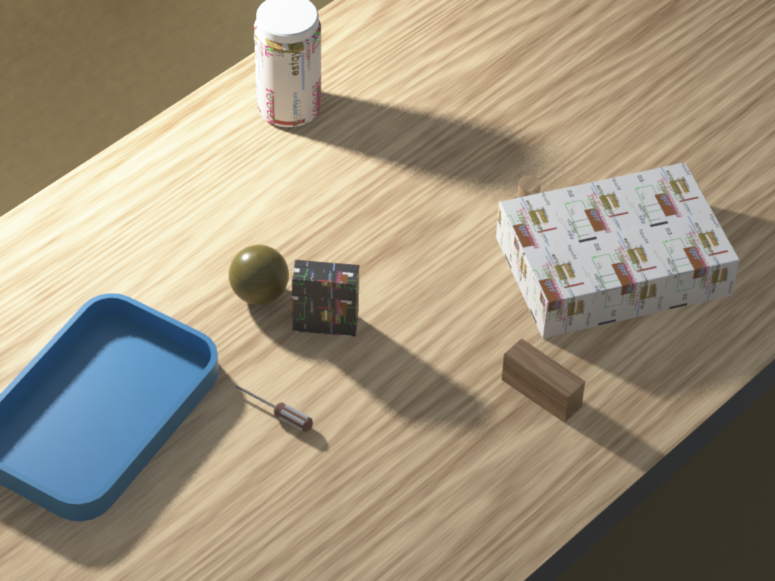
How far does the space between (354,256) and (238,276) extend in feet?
0.513

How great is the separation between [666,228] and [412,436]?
1.246ft

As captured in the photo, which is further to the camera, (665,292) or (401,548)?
(665,292)

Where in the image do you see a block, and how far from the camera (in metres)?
(543,380), 2.267 metres

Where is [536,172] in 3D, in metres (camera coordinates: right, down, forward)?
(0.175, -0.139, 2.529)

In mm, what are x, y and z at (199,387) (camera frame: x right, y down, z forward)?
(-199, 103, 2276)

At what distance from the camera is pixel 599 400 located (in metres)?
2.306

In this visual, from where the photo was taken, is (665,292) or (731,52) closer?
(665,292)

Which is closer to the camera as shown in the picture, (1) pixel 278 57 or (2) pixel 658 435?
(2) pixel 658 435

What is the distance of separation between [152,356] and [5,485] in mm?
222

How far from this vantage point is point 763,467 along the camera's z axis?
2312mm

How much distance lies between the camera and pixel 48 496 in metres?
2.176

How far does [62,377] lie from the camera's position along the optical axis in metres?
2.308

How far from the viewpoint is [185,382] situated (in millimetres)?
2307

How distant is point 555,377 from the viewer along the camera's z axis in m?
2.270

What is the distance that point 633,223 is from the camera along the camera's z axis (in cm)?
239.5

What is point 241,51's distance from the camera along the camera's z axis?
12.750ft

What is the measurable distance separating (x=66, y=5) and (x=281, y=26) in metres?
1.582

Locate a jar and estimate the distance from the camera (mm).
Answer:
(288, 62), 2482 mm
